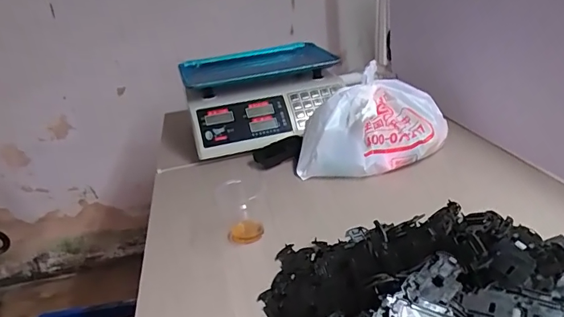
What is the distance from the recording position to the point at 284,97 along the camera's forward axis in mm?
908

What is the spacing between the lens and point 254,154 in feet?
2.829

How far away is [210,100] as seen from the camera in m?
0.928

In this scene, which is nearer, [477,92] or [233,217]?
[233,217]

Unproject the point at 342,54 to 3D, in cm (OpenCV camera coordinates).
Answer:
(22.3, -38.3, 163.8)

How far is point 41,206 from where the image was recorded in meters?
1.764

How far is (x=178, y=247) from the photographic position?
658 millimetres

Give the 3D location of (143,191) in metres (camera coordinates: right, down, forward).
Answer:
(-0.558, 0.132, 1.790)

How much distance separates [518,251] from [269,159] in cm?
48.6

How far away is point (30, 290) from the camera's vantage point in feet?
5.894

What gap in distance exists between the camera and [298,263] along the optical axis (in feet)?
1.762

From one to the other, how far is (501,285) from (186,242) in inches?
17.10

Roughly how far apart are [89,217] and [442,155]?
1.488 m

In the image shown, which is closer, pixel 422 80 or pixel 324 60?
pixel 324 60

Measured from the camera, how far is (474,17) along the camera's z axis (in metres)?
1.165

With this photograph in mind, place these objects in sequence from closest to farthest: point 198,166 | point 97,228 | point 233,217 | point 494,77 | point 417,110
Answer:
point 233,217 → point 417,110 → point 198,166 → point 494,77 → point 97,228

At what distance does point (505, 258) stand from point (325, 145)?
387 mm

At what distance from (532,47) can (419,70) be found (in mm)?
325

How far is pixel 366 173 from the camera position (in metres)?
0.727

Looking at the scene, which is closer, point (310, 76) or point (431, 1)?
point (310, 76)

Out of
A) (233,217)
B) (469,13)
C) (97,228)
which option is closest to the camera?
(233,217)

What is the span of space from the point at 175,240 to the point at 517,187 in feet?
2.240

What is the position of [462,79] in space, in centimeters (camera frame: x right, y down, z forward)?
(51.3, -22.5, 126.7)
